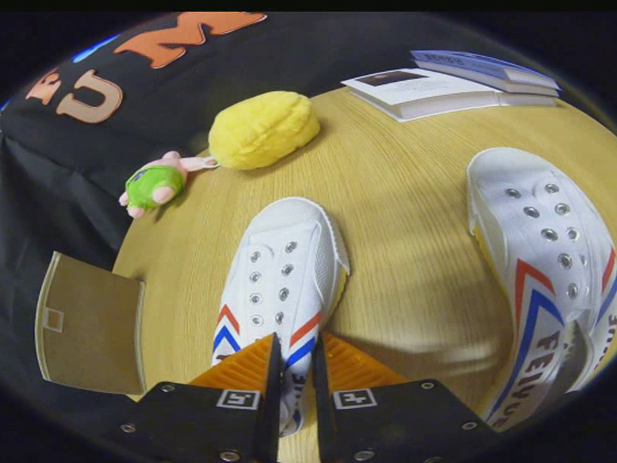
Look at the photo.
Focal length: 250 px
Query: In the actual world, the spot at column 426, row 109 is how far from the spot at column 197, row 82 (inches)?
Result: About 20.6 inches
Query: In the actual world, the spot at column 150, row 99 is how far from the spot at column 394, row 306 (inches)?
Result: About 28.7 inches
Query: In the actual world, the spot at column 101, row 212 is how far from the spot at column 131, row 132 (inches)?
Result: About 16.8 inches
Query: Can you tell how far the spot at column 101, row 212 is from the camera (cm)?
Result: About 72.9 centimetres
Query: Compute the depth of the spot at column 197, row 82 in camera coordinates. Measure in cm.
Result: About 44.9 centimetres
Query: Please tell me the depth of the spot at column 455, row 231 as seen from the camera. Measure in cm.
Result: About 14.0 centimetres
